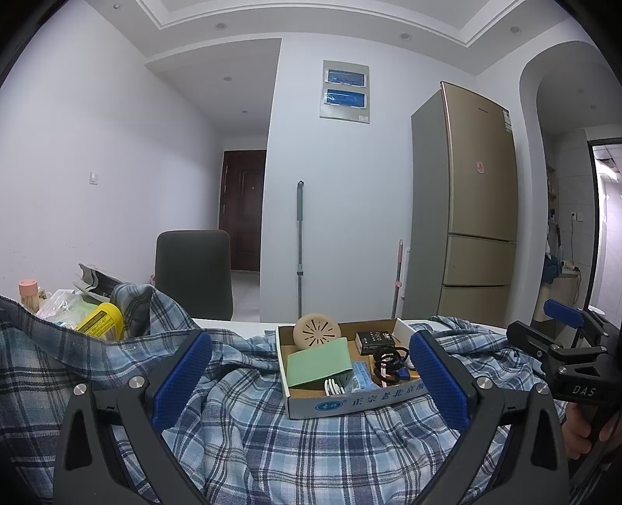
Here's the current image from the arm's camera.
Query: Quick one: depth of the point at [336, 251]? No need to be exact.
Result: 147 cm
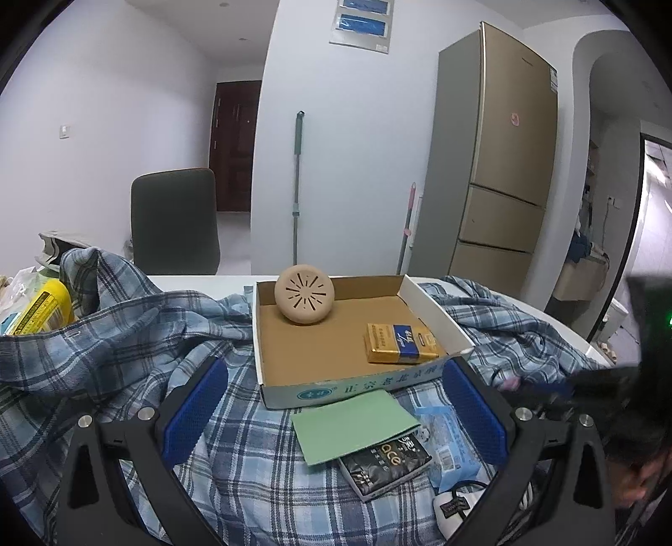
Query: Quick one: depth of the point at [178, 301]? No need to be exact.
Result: 26 cm
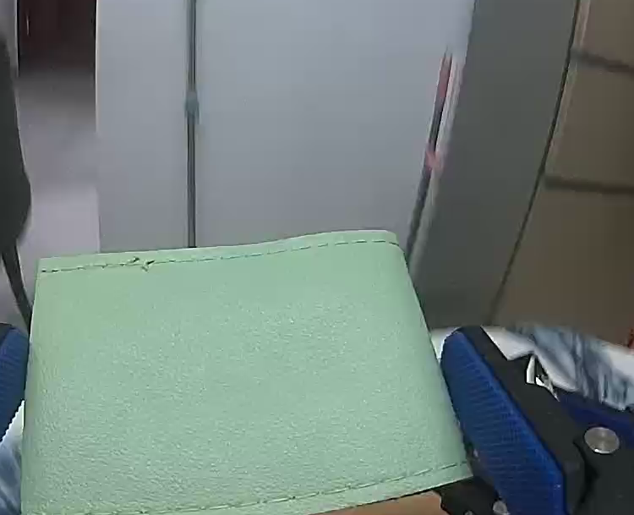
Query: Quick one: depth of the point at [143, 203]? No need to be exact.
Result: 136 cm
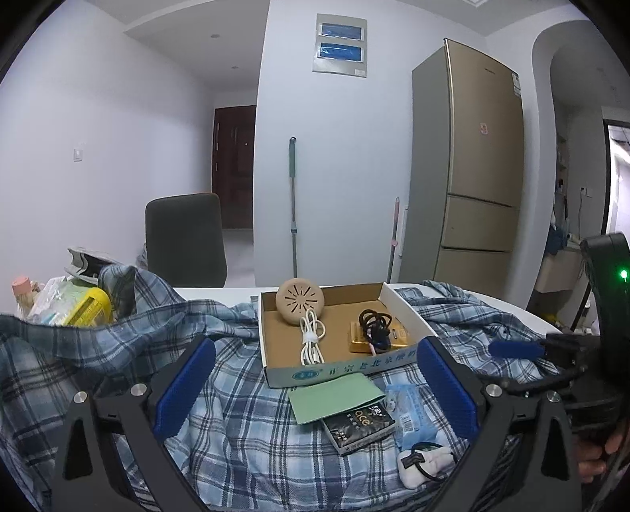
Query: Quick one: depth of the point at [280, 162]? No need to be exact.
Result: 135 cm
